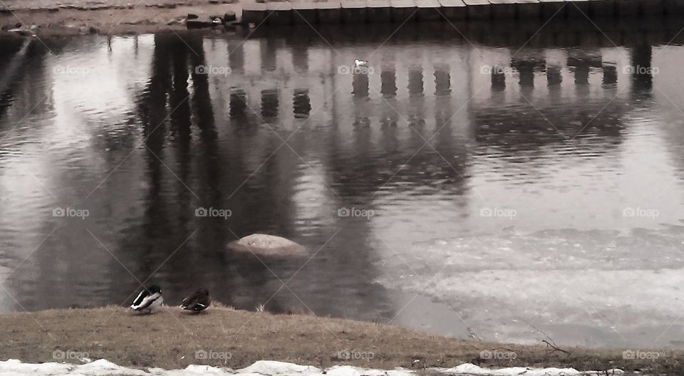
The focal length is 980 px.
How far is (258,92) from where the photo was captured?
97.2 ft

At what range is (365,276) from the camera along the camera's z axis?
16.2m

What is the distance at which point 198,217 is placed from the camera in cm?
1939

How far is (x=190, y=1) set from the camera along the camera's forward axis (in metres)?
42.8

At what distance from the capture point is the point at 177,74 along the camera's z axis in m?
31.9

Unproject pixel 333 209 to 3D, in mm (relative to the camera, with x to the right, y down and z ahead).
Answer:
(-163, 432, 19453)

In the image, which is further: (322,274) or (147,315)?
(322,274)

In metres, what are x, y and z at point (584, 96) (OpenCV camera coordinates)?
(6.95, -2.62, 28.00)

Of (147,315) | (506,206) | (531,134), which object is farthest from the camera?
(531,134)

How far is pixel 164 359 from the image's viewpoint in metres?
10.2

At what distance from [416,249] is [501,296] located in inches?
102

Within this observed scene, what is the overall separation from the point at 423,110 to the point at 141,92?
8.74 metres

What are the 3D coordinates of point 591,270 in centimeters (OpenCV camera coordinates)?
(409, 135, 1602)

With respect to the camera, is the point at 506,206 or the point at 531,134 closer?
the point at 506,206

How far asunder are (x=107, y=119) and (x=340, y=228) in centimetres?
1092

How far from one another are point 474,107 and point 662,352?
17063mm

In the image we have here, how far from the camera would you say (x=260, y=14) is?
132ft

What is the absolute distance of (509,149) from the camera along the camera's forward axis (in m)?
23.0

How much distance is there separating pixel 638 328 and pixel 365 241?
5571mm

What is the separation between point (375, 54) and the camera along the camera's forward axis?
111 ft

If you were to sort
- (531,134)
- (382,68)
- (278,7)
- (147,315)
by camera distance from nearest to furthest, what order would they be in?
(147,315) < (531,134) < (382,68) < (278,7)

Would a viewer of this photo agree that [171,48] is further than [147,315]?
Yes

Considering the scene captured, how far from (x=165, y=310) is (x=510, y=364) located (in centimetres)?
550
